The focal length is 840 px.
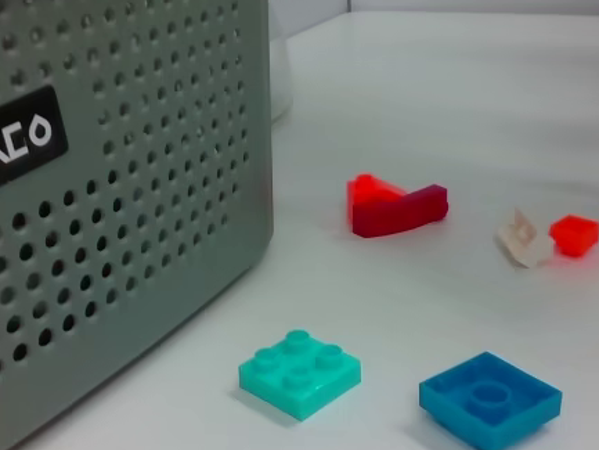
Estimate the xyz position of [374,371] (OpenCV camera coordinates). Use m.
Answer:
(0.027, 0.054, 0.311)

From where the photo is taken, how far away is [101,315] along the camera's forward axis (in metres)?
0.29

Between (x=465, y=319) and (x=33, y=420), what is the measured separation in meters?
0.17

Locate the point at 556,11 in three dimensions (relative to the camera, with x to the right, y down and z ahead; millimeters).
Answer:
(249, -207, 856)

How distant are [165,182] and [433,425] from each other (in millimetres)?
126

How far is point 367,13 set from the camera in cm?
92.7

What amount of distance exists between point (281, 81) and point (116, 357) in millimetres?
332

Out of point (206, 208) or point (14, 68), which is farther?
point (206, 208)

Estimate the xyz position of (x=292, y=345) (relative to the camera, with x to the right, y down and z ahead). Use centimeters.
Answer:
(-0.2, 4.4, 30.5)

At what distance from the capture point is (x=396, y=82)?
2.196ft

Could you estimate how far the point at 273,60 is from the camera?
0.58 meters

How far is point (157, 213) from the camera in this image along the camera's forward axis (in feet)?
1.01

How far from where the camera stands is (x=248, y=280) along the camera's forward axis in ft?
1.25

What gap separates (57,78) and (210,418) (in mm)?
125

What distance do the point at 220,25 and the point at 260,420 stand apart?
5.80 inches

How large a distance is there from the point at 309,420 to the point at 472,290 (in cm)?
11.1

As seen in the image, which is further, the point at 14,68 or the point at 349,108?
the point at 349,108

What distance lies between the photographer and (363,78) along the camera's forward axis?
0.69 m

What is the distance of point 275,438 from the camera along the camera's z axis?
27.7 cm

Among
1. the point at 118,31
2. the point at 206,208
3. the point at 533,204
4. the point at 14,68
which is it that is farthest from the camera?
the point at 533,204

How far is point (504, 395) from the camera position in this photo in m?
0.28

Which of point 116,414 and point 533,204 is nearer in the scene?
point 116,414

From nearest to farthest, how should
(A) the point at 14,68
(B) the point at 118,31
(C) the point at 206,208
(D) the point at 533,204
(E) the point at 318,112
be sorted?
1. (A) the point at 14,68
2. (B) the point at 118,31
3. (C) the point at 206,208
4. (D) the point at 533,204
5. (E) the point at 318,112
